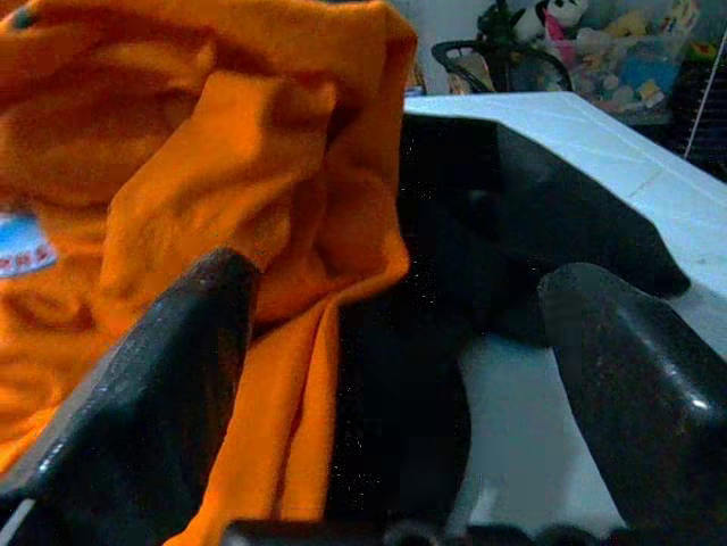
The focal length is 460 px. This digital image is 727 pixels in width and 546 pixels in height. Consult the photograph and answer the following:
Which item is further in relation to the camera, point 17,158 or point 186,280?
point 17,158

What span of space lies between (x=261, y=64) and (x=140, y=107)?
0.041 meters

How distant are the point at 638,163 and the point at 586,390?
389 mm

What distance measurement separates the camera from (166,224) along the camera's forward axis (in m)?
0.120

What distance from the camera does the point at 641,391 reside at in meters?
0.067

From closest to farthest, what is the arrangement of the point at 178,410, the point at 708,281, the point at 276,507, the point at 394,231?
1. the point at 178,410
2. the point at 276,507
3. the point at 394,231
4. the point at 708,281

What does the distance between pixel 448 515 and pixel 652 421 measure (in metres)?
0.088

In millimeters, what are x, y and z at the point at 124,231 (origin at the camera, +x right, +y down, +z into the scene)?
(-63, -10, 120)

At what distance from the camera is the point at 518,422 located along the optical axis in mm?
162

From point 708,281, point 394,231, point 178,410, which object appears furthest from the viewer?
point 708,281

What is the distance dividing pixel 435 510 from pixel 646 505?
3.15 inches

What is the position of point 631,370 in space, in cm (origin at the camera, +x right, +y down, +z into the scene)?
(4.1, 1.5, 7.0)

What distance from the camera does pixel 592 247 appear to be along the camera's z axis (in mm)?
215

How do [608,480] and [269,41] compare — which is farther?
[269,41]

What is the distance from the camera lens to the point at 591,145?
0.450m

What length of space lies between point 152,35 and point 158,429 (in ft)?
0.368

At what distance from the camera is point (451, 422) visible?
6.03 inches

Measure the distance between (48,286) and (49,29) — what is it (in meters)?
0.074

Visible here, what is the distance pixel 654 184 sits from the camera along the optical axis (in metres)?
0.349

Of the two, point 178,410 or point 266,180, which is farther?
point 266,180

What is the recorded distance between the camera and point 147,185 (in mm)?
122

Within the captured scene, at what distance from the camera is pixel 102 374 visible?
61 mm

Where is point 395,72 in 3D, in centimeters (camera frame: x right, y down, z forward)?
(1.1, -6.6, 15.2)
